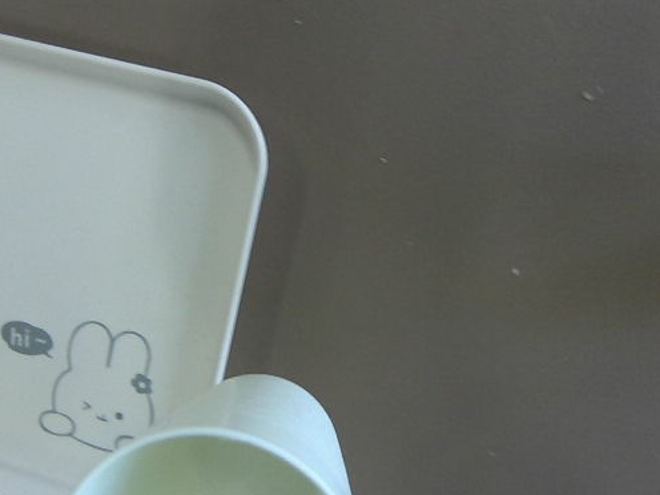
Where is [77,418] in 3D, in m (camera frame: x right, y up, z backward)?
(-0.124, -0.084, -0.300)

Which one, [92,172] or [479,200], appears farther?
[92,172]

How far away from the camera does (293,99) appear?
26.9 centimetres

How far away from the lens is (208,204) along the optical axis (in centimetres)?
27.8

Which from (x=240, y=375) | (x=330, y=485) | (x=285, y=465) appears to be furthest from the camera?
(x=240, y=375)

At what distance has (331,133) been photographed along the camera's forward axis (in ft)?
0.88

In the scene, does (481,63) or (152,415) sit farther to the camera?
(152,415)

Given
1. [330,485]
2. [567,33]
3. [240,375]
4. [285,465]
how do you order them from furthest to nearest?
1. [240,375]
2. [567,33]
3. [285,465]
4. [330,485]

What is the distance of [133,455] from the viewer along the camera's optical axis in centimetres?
18.9

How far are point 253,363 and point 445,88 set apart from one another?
149 millimetres

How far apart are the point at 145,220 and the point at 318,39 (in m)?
0.11

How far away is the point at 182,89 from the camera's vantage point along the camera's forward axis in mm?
271

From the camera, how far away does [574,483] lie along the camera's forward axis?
270mm

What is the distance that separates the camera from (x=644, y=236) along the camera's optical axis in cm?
25.5

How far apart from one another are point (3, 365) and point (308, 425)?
6.96 inches

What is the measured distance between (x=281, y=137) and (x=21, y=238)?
13.8 cm

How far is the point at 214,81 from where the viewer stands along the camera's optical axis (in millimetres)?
273

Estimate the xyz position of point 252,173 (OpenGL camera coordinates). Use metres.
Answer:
(-0.035, 0.033, -0.273)

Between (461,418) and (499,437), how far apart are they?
18mm

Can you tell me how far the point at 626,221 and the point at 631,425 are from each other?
85 millimetres

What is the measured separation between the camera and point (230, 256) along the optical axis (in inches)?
10.98

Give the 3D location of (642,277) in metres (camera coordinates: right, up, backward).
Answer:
(0.127, -0.012, -0.257)
